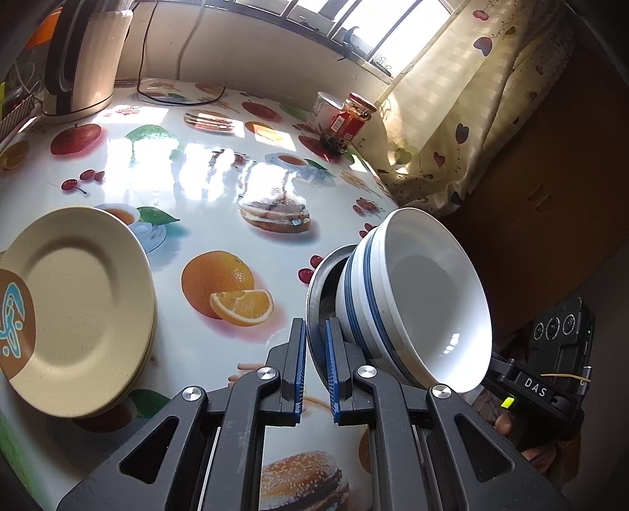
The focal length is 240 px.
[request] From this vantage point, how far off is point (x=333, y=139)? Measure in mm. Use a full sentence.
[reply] The range from the camera to point (x=333, y=139) is 454 mm.
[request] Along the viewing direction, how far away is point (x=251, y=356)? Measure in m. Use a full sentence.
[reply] From the viewpoint of this photo, point (x=251, y=356) is 0.174 m away.
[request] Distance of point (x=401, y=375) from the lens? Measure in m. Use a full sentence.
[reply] From where the picture was taken, point (x=401, y=375) is about 0.089 m away.
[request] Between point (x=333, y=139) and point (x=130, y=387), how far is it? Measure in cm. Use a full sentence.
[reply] As the crow flies, point (x=130, y=387) to point (x=333, y=139) is 50.9 cm.
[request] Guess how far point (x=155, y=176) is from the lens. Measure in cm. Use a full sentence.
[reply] The camera is separated from point (x=155, y=176) by 21.2 cm.
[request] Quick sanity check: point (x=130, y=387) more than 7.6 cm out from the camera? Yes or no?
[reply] Yes.
